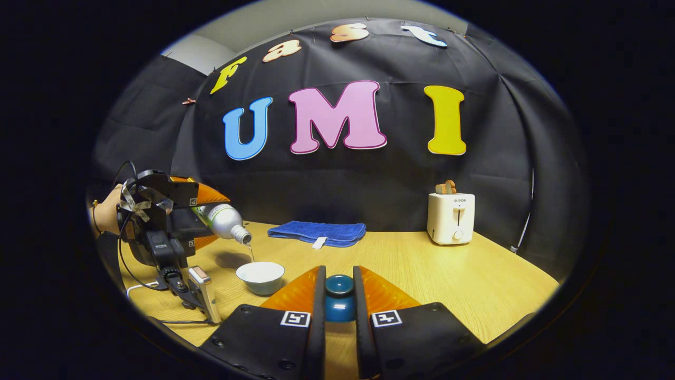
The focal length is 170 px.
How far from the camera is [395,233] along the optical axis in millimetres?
591

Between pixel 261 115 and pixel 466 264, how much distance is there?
945 mm

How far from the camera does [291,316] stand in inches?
2.33

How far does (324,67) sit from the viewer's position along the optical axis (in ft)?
1.75

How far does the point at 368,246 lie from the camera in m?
0.48

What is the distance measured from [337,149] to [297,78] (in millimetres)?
442

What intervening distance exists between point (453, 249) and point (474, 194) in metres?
0.28

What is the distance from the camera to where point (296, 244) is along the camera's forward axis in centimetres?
51.8

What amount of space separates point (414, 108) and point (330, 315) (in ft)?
2.10

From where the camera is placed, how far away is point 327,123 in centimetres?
58.0

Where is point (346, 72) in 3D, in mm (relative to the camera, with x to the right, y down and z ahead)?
(29, -561, 514)

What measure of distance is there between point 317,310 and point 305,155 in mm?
630

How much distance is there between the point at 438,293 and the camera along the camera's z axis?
7.39 inches

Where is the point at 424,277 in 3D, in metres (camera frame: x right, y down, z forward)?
(0.159, 0.177, 0.251)

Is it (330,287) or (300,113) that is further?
(300,113)

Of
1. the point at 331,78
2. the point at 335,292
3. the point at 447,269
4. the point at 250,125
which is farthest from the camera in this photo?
the point at 250,125

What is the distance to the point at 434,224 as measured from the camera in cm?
43.6

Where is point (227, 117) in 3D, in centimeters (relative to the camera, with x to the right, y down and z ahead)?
(-62.2, -48.7, 70.0)

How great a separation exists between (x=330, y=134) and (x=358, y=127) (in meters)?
0.11

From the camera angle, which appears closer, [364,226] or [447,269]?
[447,269]

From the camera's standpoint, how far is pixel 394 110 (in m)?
0.50

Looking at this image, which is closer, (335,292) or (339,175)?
(335,292)

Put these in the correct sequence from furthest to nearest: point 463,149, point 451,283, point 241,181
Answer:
1. point 241,181
2. point 463,149
3. point 451,283
